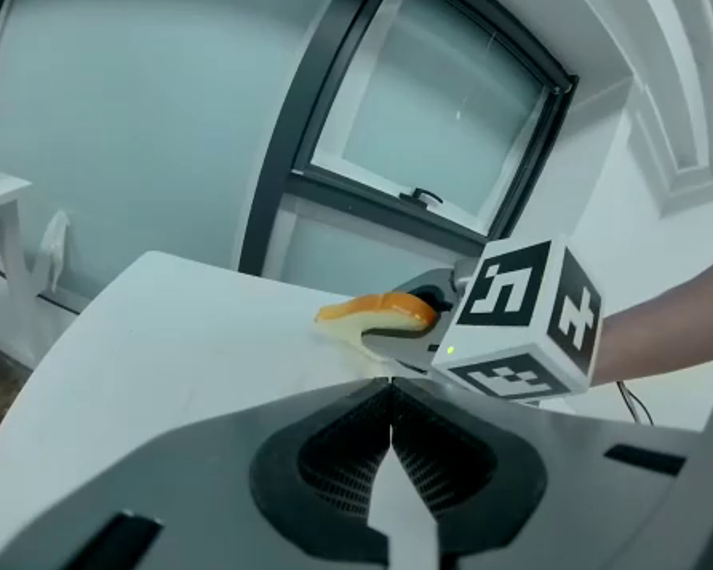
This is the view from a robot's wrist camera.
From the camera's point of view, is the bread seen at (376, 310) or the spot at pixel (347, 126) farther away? the spot at pixel (347, 126)
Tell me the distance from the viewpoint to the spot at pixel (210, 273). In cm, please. 38 cm
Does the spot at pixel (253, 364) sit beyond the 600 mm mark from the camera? no
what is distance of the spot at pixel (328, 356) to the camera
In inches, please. 13 in
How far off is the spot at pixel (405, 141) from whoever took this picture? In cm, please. 71 cm
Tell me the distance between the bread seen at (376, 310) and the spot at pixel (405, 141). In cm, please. 73 cm
